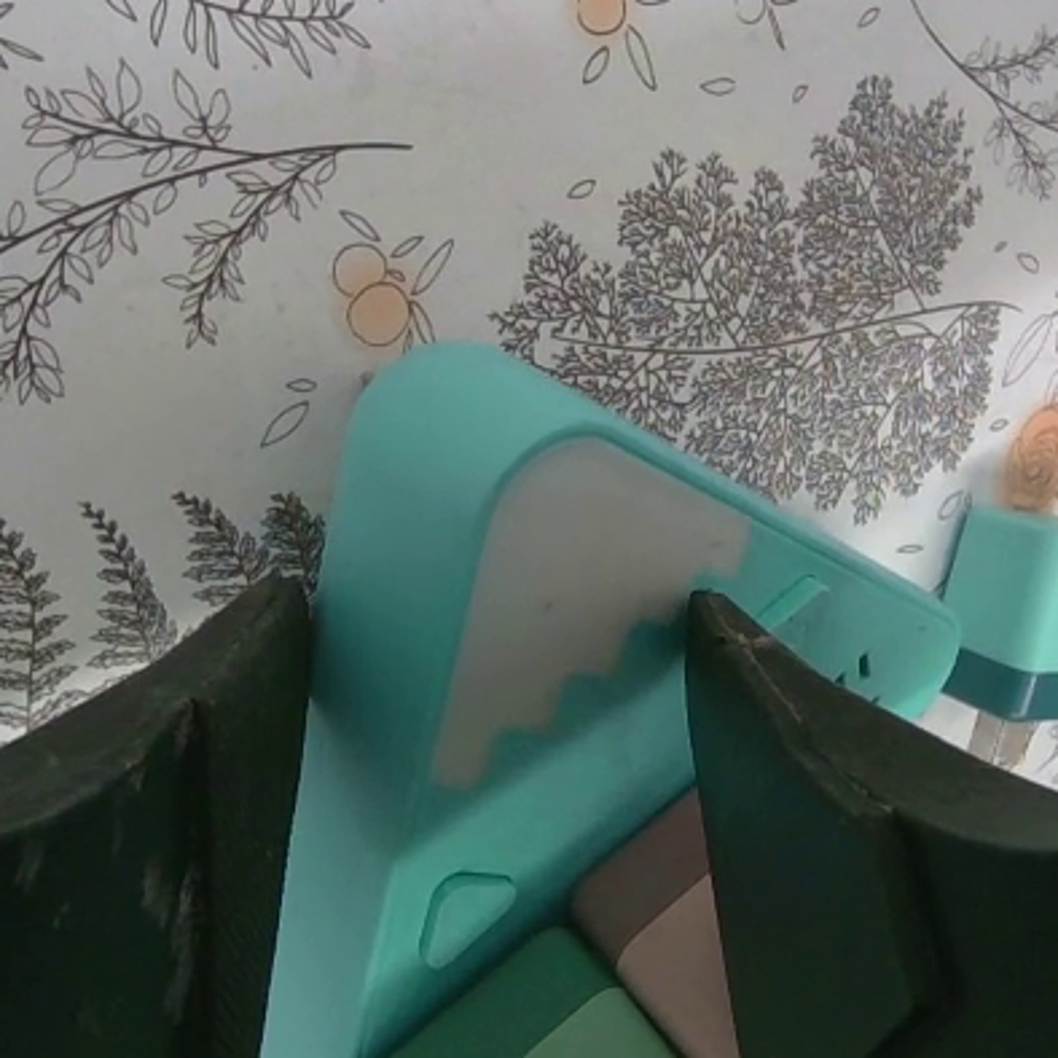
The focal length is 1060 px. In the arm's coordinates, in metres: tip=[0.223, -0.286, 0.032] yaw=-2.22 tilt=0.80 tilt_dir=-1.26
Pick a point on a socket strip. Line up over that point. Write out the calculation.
Socket strip: pixel (401, 524)
Where the gripper would land: (492, 607)
Error right in the picture: about -0.019 m
Error up in the picture: about 0.017 m
Picture right, in the arm's axes = (cos(yaw), sin(yaw)) = (cos(-2.22), sin(-2.22)) = (-0.605, -0.797)
Picture up, in the arm's axes = (-sin(yaw), cos(yaw)) = (0.797, -0.605)
Move = error right * picture right + error up * picture up = -0.019 * (-0.605, -0.797) + 0.017 * (0.797, -0.605) = (0.025, 0.005) m
Target = tip + move = (0.223, -0.286) + (0.025, 0.005) = (0.248, -0.281) m
Length of the move = sqrt(0.025^2 + 0.005^2) = 0.025 m
Lined up already (within 0.02 m)? 0.025 >= 0.02, so no
